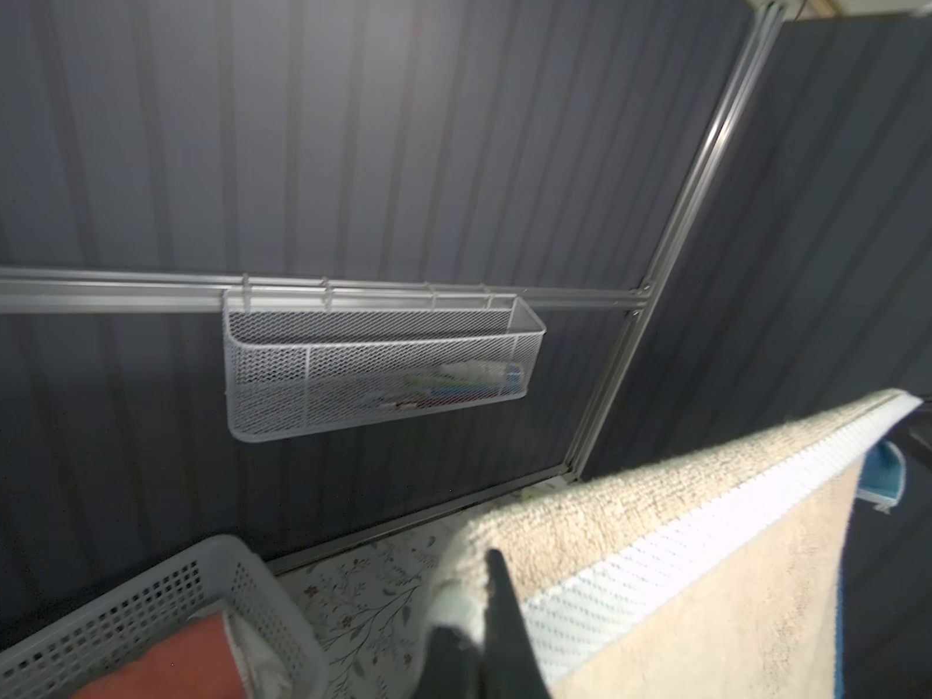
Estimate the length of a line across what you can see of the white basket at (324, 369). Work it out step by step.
True size ~ 40.0 cm
Edges: (226, 370), (533, 368)
Size in pixels = sqrt((533 - 226)**2 + (370 - 368)**2) = 307 px
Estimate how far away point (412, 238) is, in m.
0.523
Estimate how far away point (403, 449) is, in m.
0.715
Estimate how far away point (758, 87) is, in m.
0.673
